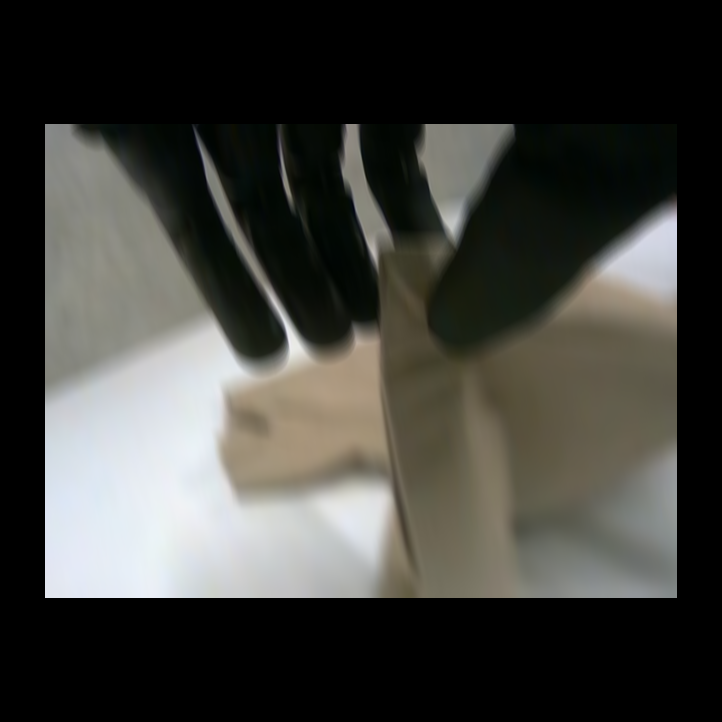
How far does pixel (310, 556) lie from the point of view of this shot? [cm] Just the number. 37.3
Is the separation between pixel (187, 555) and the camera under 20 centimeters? No
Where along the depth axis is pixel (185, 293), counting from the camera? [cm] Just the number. 79.1
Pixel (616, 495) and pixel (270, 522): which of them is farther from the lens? pixel (270, 522)
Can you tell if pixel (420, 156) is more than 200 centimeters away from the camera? No
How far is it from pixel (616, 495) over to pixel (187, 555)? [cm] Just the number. 37.9
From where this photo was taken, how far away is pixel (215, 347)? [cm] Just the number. 71.9
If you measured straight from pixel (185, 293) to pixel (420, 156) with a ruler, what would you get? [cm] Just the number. 61.0
